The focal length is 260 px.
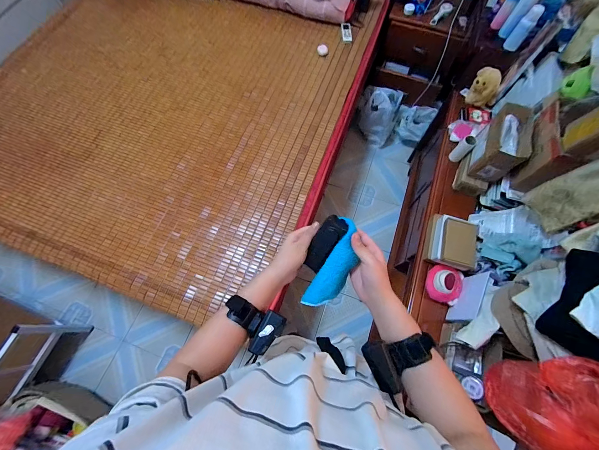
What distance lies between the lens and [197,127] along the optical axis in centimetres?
116.4

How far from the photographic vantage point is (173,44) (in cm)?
139.7

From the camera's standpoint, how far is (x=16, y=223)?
1.017 metres

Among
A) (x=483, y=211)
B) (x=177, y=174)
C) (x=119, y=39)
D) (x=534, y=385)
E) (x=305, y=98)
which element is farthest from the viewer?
(x=119, y=39)

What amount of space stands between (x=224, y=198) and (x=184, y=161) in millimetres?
260

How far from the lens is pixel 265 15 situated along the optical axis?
1.441 m

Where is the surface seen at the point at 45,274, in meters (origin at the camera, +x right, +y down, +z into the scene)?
(-1.497, 0.291, 1.512)

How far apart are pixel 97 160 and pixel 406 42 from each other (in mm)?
1731

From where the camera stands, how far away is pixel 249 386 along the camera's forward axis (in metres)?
0.274

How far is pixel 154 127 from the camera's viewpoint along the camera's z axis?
1163 millimetres

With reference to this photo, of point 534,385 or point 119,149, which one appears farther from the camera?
point 119,149

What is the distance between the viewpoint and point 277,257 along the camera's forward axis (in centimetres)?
44.9

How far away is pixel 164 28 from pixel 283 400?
1910 millimetres

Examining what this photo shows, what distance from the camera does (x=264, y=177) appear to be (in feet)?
3.458

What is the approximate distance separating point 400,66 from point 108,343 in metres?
2.277

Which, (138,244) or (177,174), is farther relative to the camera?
(177,174)

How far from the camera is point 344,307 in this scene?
131.7cm

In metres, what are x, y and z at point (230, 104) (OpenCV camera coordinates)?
(-0.324, -0.565, 1.200)

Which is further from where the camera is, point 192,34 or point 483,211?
point 192,34

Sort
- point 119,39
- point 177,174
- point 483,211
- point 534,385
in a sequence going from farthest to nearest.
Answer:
point 119,39 → point 177,174 → point 483,211 → point 534,385

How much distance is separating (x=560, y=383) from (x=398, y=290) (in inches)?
29.48

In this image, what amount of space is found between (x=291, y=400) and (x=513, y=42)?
132.8 cm

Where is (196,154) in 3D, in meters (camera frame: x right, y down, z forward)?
(-0.446, -0.307, 1.112)
